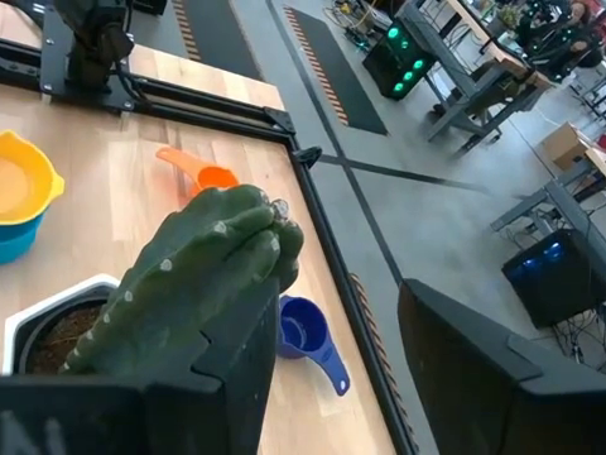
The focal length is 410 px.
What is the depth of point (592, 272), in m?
2.485
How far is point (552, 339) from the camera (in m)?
2.715
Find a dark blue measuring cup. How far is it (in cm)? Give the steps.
Position in the image: (304, 336)
Opposite edges: (284, 357), (330, 338)
Span in the image = sqrt((330 - 284)**2 + (357 - 338)**2) = 50 px
Actual span ~ 6.6 cm
Distance from the camera = focal length * actual span / span in the image = 410 * 6.6 / 50 = 54.1 cm
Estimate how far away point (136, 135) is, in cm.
63.0
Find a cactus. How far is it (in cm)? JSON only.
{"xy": [226, 244], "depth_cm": 16.1}
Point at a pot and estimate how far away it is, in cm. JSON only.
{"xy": [29, 322], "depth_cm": 28.7}
